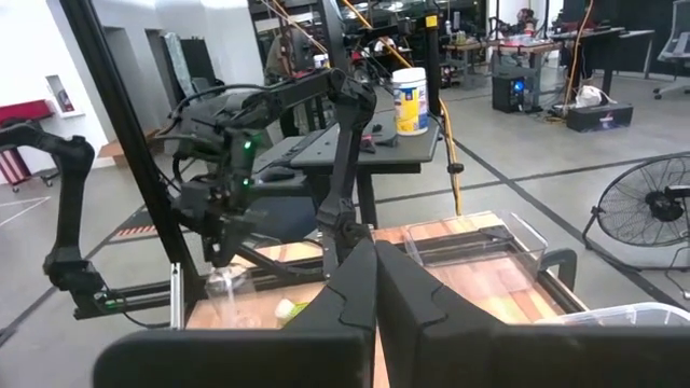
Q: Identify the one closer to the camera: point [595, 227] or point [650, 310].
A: Point [650, 310]
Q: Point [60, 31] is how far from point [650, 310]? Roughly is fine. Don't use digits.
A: Six hundred eighteen centimetres
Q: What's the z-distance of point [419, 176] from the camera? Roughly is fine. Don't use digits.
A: Three hundred thirty-three centimetres
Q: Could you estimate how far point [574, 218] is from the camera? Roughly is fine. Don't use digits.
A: Two hundred thirty-three centimetres
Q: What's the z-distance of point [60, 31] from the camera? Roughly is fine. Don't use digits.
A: Four hundred fifty-one centimetres
